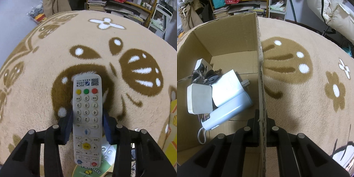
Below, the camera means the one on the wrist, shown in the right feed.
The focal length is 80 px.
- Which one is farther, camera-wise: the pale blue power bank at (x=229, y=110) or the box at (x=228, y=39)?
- the box
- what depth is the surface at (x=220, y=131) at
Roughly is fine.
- 135 mm
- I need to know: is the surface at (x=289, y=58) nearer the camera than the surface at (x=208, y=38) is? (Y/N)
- N
